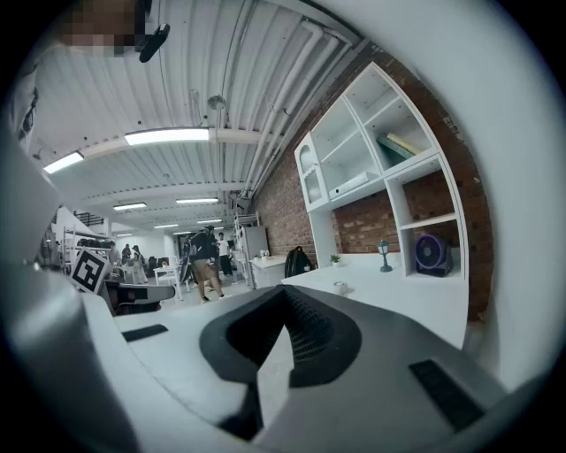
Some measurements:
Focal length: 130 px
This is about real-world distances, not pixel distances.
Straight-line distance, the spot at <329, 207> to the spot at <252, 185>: 276 cm.
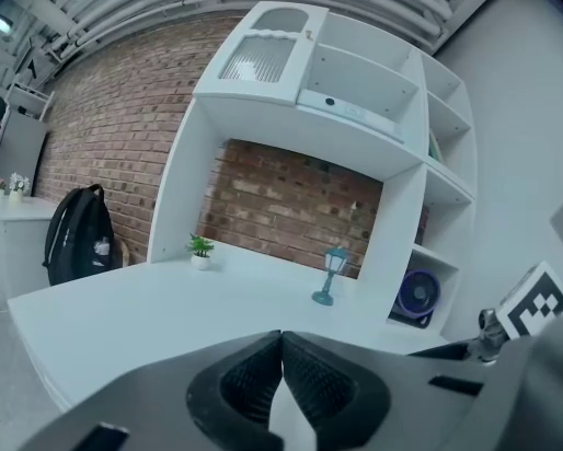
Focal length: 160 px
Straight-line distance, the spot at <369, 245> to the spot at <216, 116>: 74 cm.
